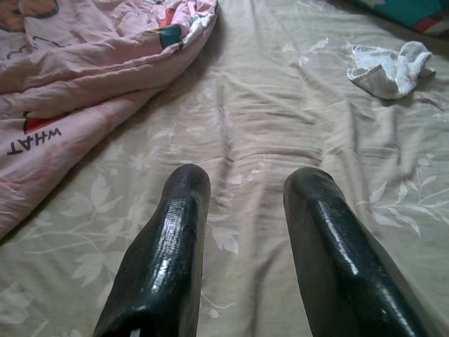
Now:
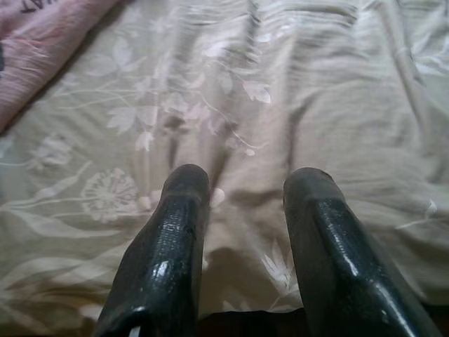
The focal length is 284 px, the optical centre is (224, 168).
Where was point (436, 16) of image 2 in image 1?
[389, 166]
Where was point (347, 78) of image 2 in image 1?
hidden
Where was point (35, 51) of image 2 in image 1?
[13, 194]
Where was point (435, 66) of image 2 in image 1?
[391, 219]
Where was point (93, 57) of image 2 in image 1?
[70, 196]
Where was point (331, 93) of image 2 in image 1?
hidden
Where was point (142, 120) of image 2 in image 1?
[108, 273]
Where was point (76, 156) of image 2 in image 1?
[32, 316]
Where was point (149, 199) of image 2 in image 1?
out of view
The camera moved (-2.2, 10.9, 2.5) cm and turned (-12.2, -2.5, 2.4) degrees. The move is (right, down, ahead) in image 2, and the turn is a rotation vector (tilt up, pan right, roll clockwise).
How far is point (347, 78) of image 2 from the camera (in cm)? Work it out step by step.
In image 1: hidden, so can't triangulate
Estimated depth ≈ 35.4 cm
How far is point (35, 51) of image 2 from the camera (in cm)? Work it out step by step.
In image 1: (13, 194)
Lens distortion: small
Corrected for the turn = (13, 194) rotated by (12.2, 2.5, -2.4) degrees = (32, 142)
Parallax in y = 142 - 51 = 91 px
Pixels from centre = 142 - 168 = -26 px
Depth = (focal length * move down - pixels from centre * move ahead) / parallax = (284 * 10.9 - (-26) * 2.5) / 91 = (3095.6 - (-65)) / 91 = 3160.6 / 91 = 34.7 cm
